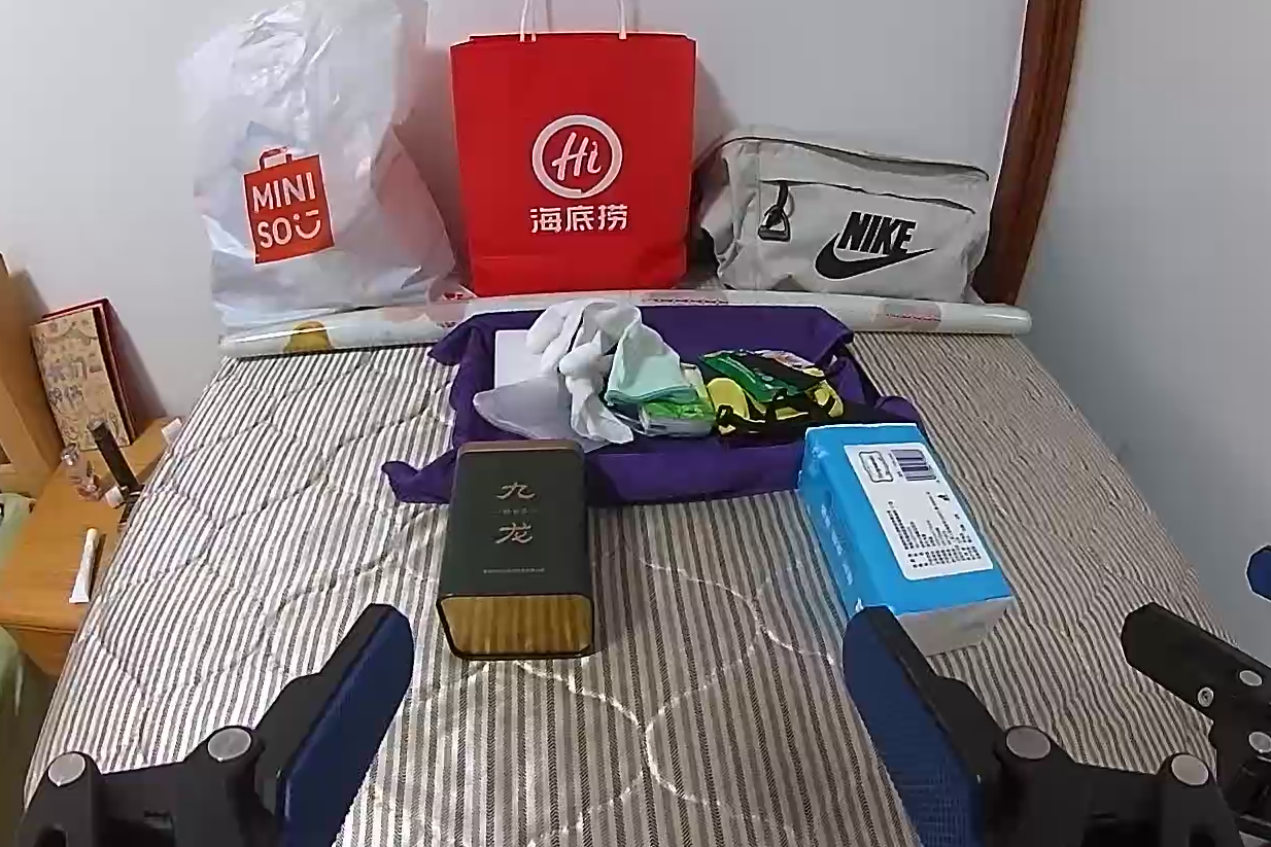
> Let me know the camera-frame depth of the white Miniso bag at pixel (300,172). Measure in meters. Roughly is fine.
0.47 meters
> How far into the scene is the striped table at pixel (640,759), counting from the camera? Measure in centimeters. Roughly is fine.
30 centimeters
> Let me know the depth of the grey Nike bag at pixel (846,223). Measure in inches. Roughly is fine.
24 inches
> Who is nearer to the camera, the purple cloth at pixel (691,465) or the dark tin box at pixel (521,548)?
the dark tin box
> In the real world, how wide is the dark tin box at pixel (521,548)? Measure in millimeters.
77 millimeters
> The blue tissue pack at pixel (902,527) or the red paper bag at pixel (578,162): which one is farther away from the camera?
the red paper bag
